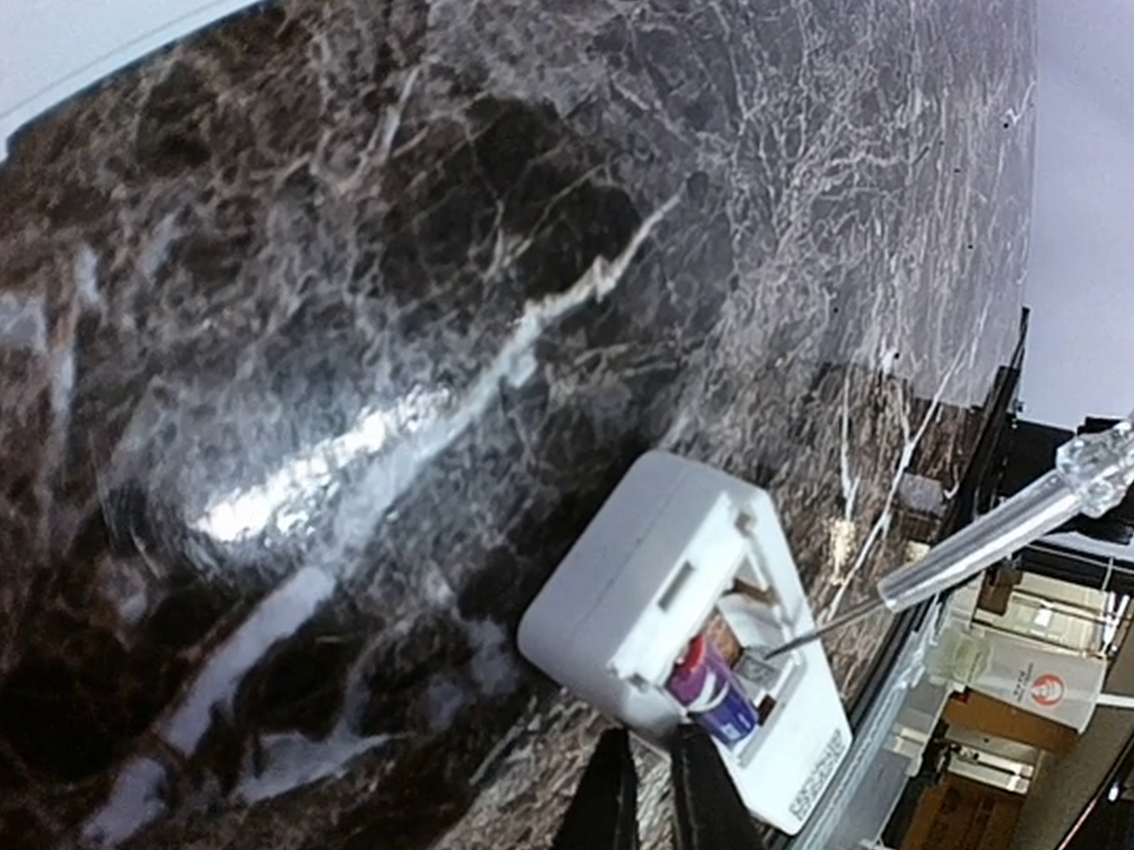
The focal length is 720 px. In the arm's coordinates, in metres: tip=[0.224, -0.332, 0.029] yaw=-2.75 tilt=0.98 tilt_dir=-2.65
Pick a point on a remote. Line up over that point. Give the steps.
Remote: at (636, 567)
Spot straight below the gripper: (560, 706)
Error right in the image ≈ 0.003 m
Error up in the image ≈ 0.030 m
Image right, in the arm's axes = (cos(yaw), sin(yaw)) = (cos(-2.75), sin(-2.75)) = (-0.924, -0.382)
Image up, in the arm's axes = (-sin(yaw), cos(yaw)) = (0.382, -0.924)
Move = error right · image right + error up · image up = 0.003 · (-0.924, -0.382) + 0.030 · (0.382, -0.924) = (0.009, -0.029) m
Goal = tip + move = (0.224, -0.332) + (0.009, -0.029) = (0.233, -0.361) m
Length of the move = √(0.009² + (-0.029)²) = 0.030 m
Lined up already (within 0.02 m)? 0.030 ≥ 0.02, so no
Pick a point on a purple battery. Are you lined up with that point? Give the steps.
Purple battery: at (714, 680)
Spot straight below the gripper: (560, 706)
Error right in the image ≈ 0.010 m
Error up in the image ≈ 0.009 m
Image right, in the arm's axes = (cos(yaw), sin(yaw)) = (cos(-2.75), sin(-2.75)) = (-0.924, -0.382)
Image up, in the arm's axes = (-sin(yaw), cos(yaw)) = (0.382, -0.924)
Move = error right · image right + error up · image up = 0.010 · (-0.924, -0.382) + 0.009 · (0.382, -0.924) = (-0.006, -0.012) m
Goal = tip + move = (0.224, -0.332) + (-0.006, -0.012) = (0.218, -0.344) m
Length of the move = √((-0.006)² + (-0.012)²) = 0.013 m
Lined up (within 0.02 m)? 0.013 < 0.02, so yes
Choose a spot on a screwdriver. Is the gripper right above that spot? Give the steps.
Screwdriver: at (1099, 466)
Spot straight below the gripper: (560, 706)
Error right in the image ≈ 0.054 m
Error up in the image ≈ 0.034 m
Image right, in the arm's axes = (cos(yaw), sin(yaw)) = (cos(-2.75), sin(-2.75)) = (-0.924, -0.382)
Image up, in the arm's axes = (-sin(yaw), cos(yaw)) = (0.382, -0.924)
Move = error right · image right + error up · image up = 0.054 · (-0.924, -0.382) + 0.034 · (0.382, -0.924) = (-0.037, -0.052) m
Goal = tip + move = (0.224, -0.332) + (-0.037, -0.052) = (0.187, -0.384) m
Length of the move = √((-0.037)² + (-0.052)²) = 0.064 m
Lined up (within 0.02 m)? 0.064 ≥ 0.02, so no
